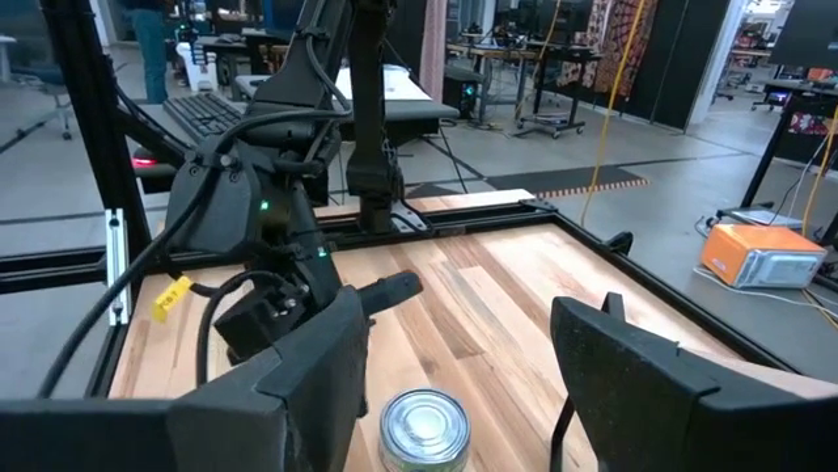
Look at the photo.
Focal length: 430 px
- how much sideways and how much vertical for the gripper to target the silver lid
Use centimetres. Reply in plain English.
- Roughly 1.0 centimetres left and 24.1 centimetres down.
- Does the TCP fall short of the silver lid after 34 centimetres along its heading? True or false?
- False.
